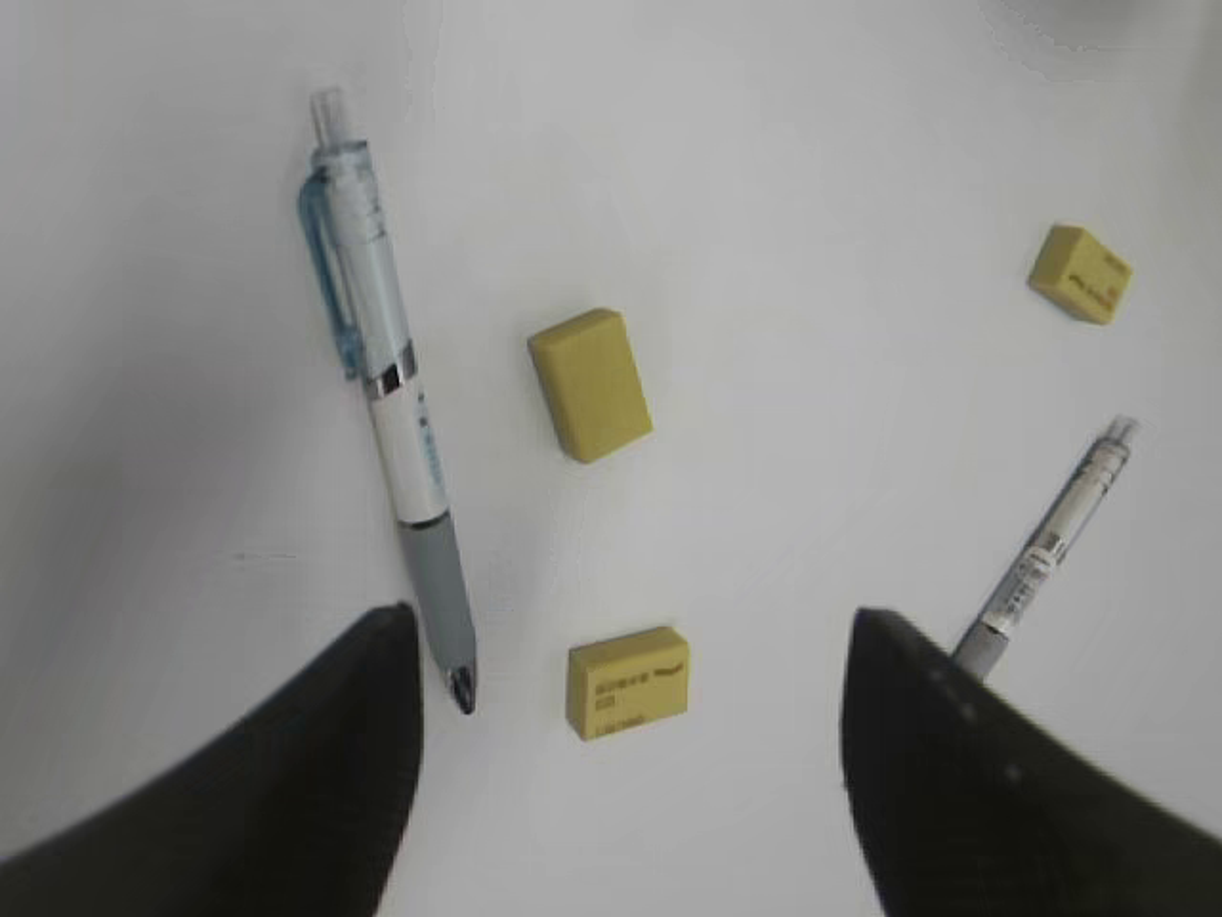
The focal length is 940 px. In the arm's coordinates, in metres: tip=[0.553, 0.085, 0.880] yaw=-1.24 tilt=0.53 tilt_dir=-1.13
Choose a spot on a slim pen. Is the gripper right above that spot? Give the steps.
Slim pen: pixel (392, 421)
Where the gripper would land: (388, 444)
Offset right in the picture ~ 0.002 m
Offset up in the picture ~ 0.006 m
Picture right, in the arm's axes = (cos(yaw), sin(yaw)) = (cos(-1.24), sin(-1.24)) = (0.325, -0.946)
Picture up, in the arm's axes = (-sin(yaw), cos(yaw)) = (0.946, 0.325)
Move = offset right * picture right + offset up * picture up = 0.002 * (0.325, -0.946) + 0.006 * (0.946, 0.325) = (0.006, 0.000) m
New position = tip + move = (0.553, 0.085) + (0.006, 0.000) = (0.559, 0.085) m
Length of the move = sqrt(0.006**2 + 0.000**2) = 0.006 m
Lined up (within 0.02 m)? 0.006 < 0.02, so yes
